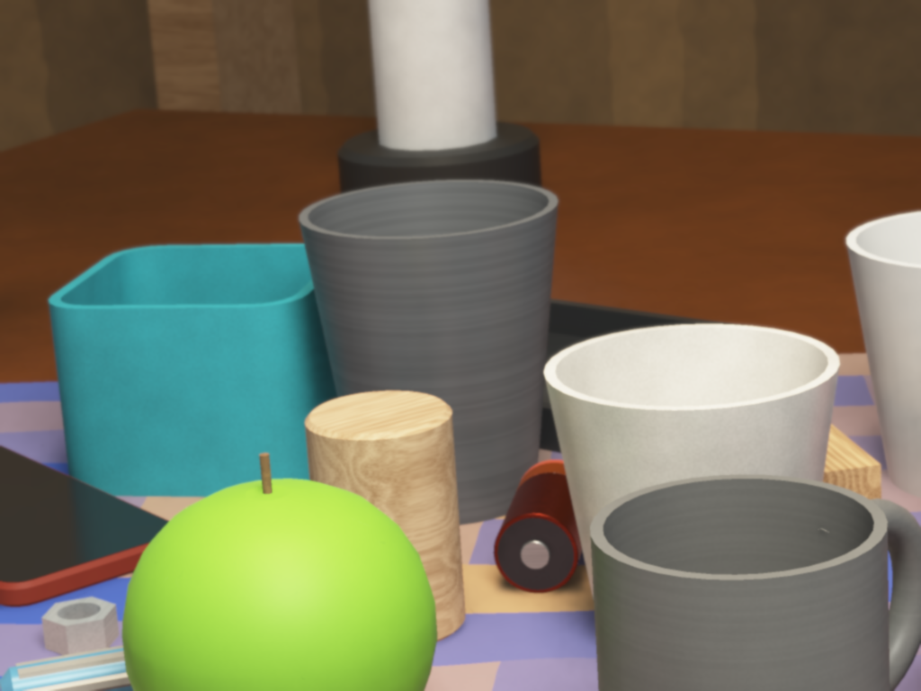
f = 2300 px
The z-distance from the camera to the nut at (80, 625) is 67 cm.
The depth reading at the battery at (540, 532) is 69 cm.
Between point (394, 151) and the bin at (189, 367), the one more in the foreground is the bin at (189, 367).
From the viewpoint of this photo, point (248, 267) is 87 cm away.
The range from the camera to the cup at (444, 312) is 73 cm.
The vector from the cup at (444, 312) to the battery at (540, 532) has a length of 8 cm.
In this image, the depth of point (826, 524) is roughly 55 cm.
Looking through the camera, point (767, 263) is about 107 cm away.
